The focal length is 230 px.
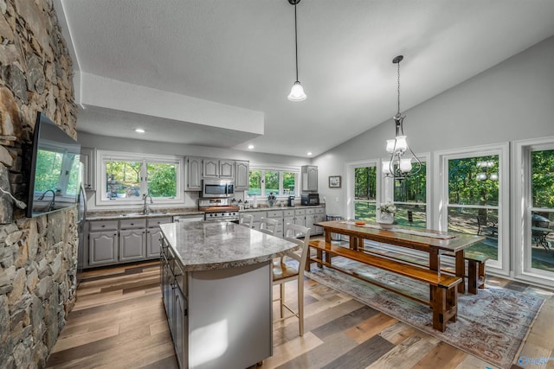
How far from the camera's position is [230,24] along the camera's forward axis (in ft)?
7.66

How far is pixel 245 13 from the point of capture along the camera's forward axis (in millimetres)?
2248

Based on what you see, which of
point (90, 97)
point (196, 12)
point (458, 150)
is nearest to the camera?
point (196, 12)

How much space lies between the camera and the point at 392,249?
16.7 feet

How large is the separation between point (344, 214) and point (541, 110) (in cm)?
385

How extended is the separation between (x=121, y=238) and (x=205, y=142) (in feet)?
7.53

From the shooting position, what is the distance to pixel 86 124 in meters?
3.55

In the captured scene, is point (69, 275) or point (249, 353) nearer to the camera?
point (249, 353)

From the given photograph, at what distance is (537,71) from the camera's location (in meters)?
3.30

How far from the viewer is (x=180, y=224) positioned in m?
3.02

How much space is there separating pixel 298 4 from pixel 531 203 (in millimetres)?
4262

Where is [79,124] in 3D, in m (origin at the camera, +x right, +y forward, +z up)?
(-3.00, 3.53, 0.91)

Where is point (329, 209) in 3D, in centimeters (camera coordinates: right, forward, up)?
(147, 652, -70)

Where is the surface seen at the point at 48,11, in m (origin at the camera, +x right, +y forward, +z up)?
(-1.73, 1.76, 1.31)

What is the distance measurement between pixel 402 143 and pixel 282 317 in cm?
250

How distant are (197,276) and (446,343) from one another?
2.27 m

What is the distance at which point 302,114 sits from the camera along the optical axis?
432 centimetres

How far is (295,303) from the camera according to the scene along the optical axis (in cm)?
276

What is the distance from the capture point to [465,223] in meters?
4.12

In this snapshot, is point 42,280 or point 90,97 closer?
point 42,280

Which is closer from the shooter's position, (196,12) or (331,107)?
(196,12)

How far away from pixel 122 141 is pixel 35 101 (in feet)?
10.7

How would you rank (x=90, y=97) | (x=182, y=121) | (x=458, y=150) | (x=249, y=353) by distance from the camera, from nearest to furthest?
(x=249, y=353)
(x=90, y=97)
(x=182, y=121)
(x=458, y=150)
